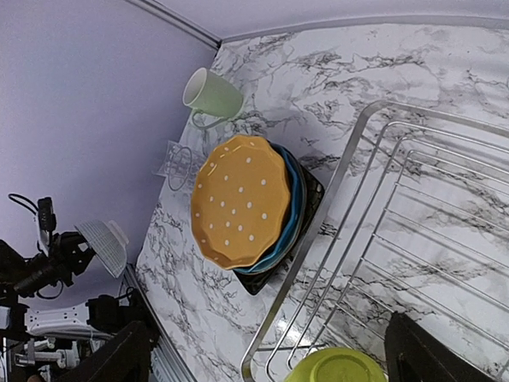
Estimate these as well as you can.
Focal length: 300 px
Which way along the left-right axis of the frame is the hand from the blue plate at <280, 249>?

left

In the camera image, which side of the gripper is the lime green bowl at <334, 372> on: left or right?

right

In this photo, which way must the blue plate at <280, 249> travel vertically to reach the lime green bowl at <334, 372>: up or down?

down

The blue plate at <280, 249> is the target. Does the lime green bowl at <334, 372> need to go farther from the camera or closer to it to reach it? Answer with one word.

farther

